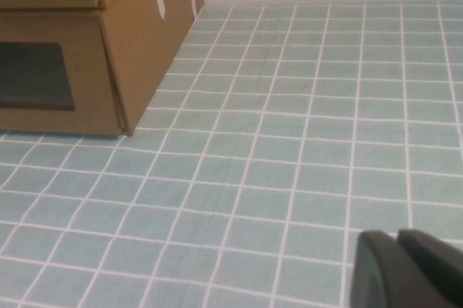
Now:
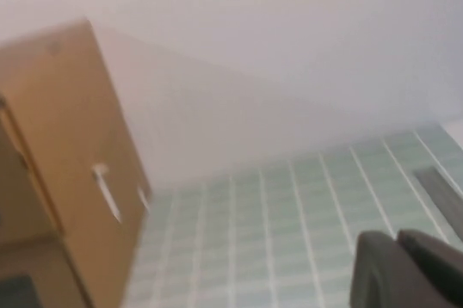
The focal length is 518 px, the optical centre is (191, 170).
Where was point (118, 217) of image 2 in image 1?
[163, 15]
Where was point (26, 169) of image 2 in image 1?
out of view
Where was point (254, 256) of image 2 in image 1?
[296, 89]
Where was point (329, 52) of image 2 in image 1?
out of view
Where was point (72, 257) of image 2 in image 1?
[109, 35]
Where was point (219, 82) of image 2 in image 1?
out of view
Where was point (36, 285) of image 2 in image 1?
[68, 55]
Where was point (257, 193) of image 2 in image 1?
[319, 28]
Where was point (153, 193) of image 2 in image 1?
[207, 6]
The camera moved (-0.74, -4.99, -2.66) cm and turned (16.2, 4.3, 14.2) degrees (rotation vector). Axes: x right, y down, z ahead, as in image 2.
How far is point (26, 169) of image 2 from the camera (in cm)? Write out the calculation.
Same point in image 1: out of view, so can't triangulate
Depth by eye ≈ 49.4 cm
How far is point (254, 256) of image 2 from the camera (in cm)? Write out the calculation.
Same point in image 1: (296, 89)
Lens distortion: small
Without the rotation = (296, 89) rotated by (-16.2, -4.3, -14.2) degrees = (251, 217)
Disparity in y = 217 - 256 = -39 px
Pixels from centre = 217 - 170 = 47 px
Depth = (focal length × move down - pixels from centre × move ahead) / disparity = (518 × (-4.99) - 47 × (-2.66)) / (-39) = (-2584.82 - (-125.02)) / (-39) = -2459.8 / (-39) = 63.1 cm
